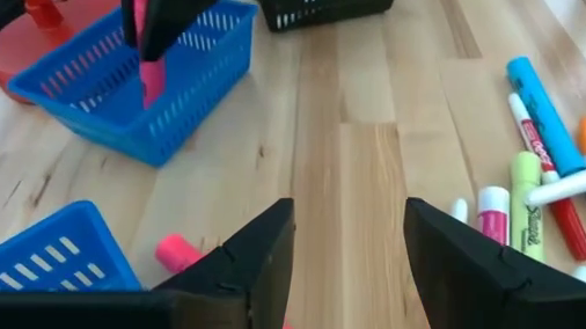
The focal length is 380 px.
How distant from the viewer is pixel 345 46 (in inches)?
13.79

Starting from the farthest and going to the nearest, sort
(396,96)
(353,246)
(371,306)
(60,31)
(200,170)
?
(60,31)
(396,96)
(200,170)
(353,246)
(371,306)

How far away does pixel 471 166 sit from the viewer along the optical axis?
25.3 cm

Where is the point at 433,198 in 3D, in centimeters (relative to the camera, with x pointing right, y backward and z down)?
(9.2, -24.0, 2.2)

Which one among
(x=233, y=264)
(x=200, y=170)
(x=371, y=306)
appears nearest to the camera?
(x=233, y=264)

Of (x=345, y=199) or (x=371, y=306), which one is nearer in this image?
(x=371, y=306)

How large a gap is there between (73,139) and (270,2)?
0.669 feet

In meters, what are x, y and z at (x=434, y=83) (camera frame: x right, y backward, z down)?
(0.120, -0.307, -0.068)

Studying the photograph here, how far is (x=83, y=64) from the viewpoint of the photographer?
299 millimetres

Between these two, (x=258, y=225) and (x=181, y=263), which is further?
(x=181, y=263)

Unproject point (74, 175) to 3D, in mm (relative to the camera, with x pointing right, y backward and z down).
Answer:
(-157, -280, 8)

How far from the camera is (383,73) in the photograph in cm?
32.1

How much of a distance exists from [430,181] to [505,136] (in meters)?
0.074

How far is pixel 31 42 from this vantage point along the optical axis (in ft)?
1.146

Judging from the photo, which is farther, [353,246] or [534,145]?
[534,145]

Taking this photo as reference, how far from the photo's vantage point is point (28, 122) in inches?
12.62

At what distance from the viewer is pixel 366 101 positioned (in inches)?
11.87

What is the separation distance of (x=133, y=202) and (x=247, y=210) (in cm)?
7.9

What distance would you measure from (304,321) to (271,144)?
12.9cm

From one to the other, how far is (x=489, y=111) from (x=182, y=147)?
238 mm

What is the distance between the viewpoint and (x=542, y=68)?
30.8 centimetres

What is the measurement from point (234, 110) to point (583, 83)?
0.953 feet

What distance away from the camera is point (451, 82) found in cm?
30.7
